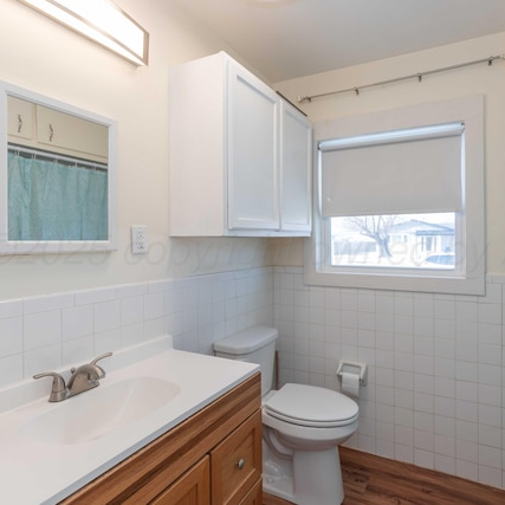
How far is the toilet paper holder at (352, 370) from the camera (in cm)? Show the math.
Endpoints: (337, 369), (366, 374)
True span ≈ 19.0 cm
Apparent span = √((366 − 337)² + (374 − 369)²) = 29 px
Focal length ≈ 340 px
Distance = focal length × true span ÷ apparent span = 340 × 19.0 ÷ 29 = 222.8 cm
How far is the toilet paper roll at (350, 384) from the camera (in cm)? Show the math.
Endpoints: (350, 372), (350, 396)
True span ≈ 14.5 cm
Apparent span = 396 − 372 = 24 px
Distance = focal length × true span ÷ apparent span = 340 × 14.5 ÷ 24 = 205.4 cm
